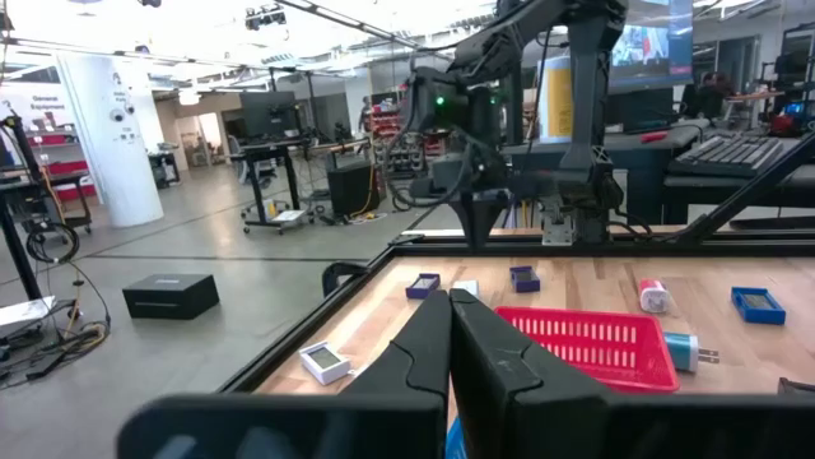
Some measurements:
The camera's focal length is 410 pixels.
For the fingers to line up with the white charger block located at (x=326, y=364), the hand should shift 104 millimeters to the left.
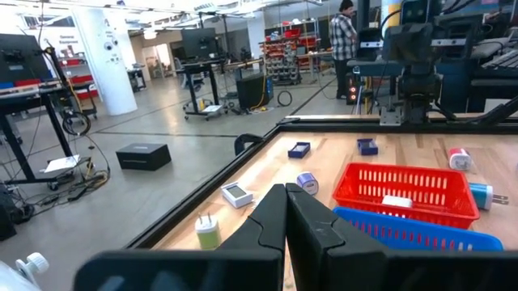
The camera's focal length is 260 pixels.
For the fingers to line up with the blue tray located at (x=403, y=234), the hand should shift 142 millimeters to the right.
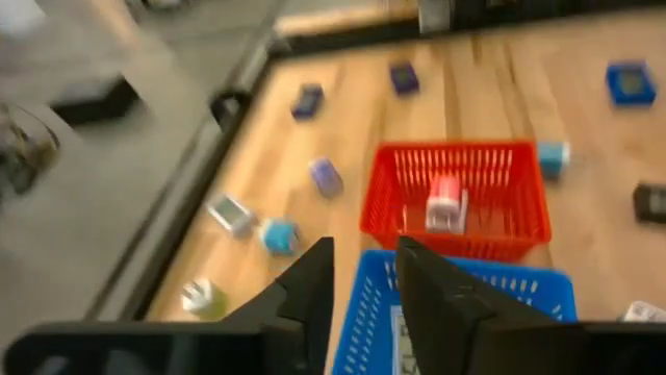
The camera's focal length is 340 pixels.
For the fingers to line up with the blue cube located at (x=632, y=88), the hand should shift 325 millimeters to the right.
